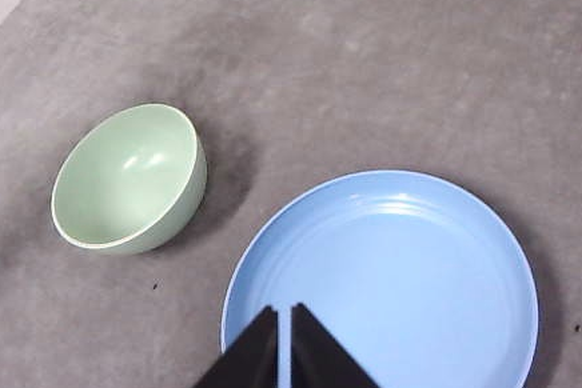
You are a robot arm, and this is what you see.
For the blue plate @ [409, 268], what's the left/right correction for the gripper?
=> right by 85mm
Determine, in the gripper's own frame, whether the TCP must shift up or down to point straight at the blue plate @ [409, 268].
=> down
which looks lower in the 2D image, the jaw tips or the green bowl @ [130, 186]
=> the jaw tips
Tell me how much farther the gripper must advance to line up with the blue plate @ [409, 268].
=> ~249mm
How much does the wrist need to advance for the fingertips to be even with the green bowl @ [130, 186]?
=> ~404mm
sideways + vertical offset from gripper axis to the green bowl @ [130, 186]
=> left by 138mm / down by 130mm
